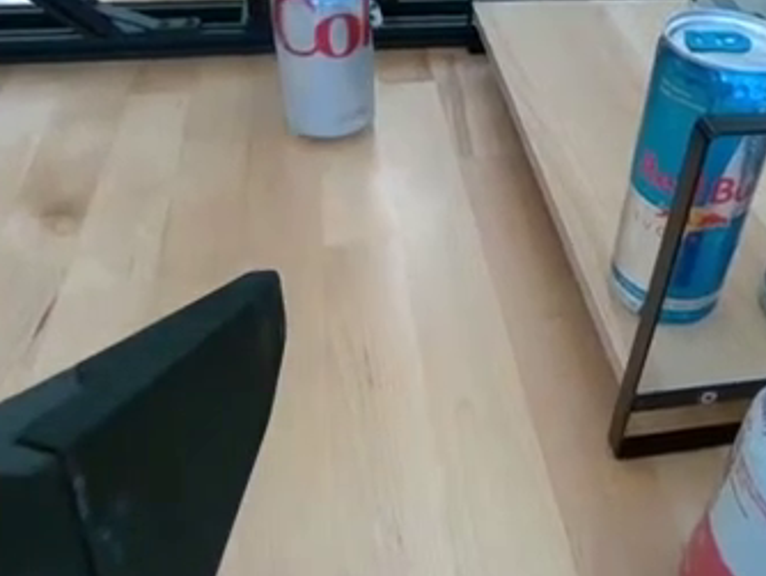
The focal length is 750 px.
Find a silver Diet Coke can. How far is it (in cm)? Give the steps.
Position in the image: (324, 8)
Edge pixels: (277, 43), (369, 38)
Apparent size = √((369 - 277)² + (43 - 38)²) = 92 px
Actual size ≈ 6.0 cm
Depth = focal length × actual size / apparent size = 750 × 6.0 / 92 = 48.9 cm
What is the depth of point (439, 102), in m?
0.582
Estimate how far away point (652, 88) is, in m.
0.300
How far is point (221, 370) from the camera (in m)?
0.084
